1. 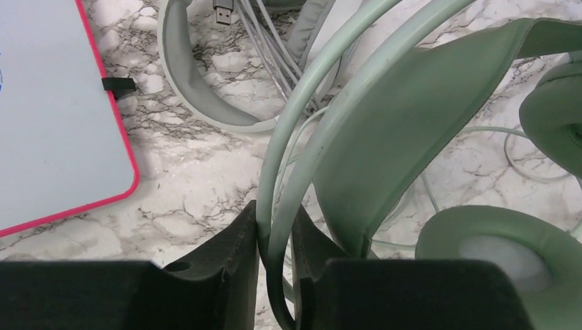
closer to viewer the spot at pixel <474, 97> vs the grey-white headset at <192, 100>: The spot at pixel <474, 97>
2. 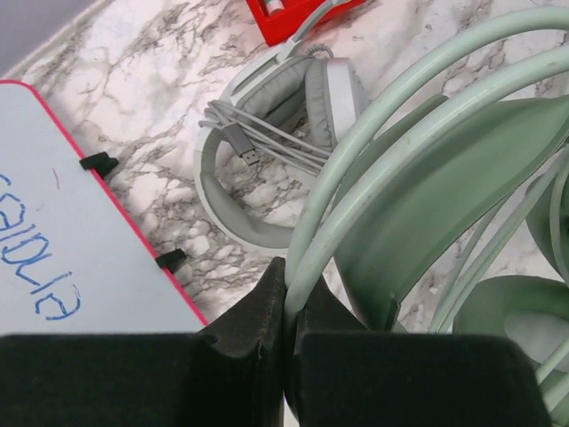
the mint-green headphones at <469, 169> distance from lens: 9.6 centimeters
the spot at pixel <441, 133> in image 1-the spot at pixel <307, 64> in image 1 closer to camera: The spot at pixel <441, 133> in image 1
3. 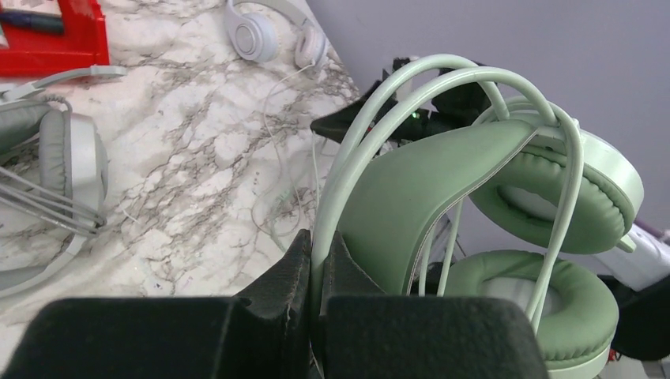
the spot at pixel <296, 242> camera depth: 12.3 centimeters
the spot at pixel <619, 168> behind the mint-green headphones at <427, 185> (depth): 5.1 centimeters
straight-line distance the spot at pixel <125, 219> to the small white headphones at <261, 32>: 36.3 centimeters
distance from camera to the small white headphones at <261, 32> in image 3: 57.0 centimeters
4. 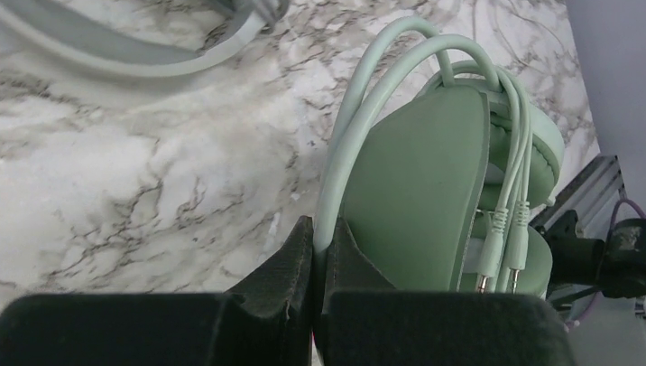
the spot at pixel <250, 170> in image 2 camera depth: 45.1 centimeters
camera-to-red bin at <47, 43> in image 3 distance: 42.3 centimeters
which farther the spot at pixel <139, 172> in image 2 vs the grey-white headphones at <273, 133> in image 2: The spot at pixel <139, 172> in image 2
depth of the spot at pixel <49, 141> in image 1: 28.7 centimeters
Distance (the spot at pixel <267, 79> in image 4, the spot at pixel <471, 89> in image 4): 18.3 centimeters
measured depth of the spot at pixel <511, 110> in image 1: 34.5 centimeters
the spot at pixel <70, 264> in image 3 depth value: 37.4 centimeters
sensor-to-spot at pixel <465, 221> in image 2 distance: 9.3 centimeters
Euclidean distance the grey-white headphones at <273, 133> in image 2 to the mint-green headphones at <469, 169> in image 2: 28.3 centimeters
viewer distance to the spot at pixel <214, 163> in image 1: 35.7 centimeters
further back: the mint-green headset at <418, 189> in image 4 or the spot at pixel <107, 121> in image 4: The spot at pixel <107, 121> in image 4
